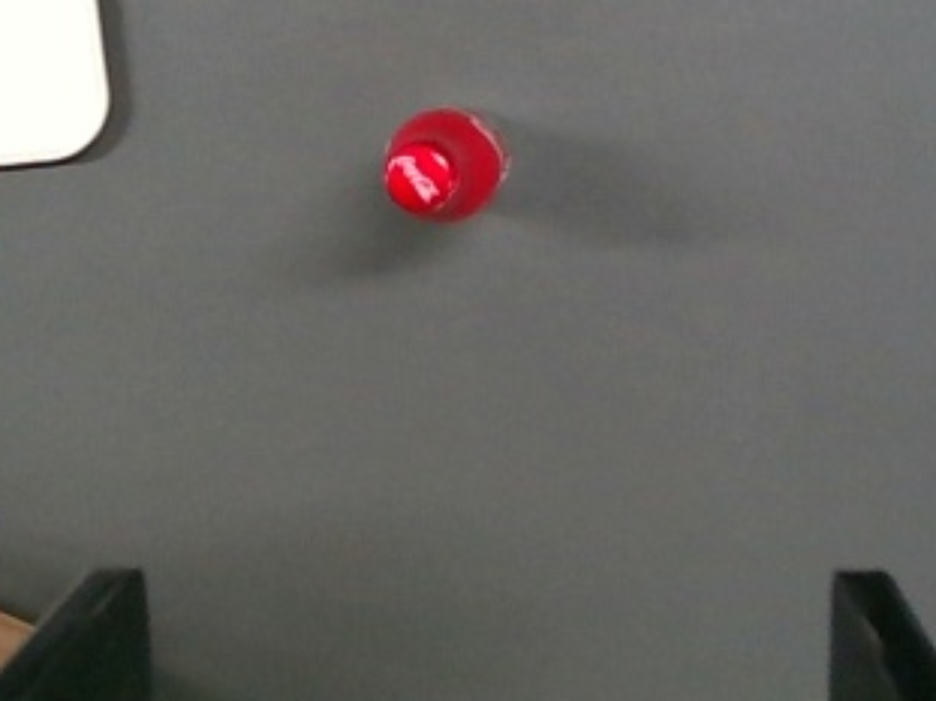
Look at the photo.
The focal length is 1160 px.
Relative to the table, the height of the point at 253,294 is 0.0 centimeters.
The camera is 63.7 centimeters above the table.
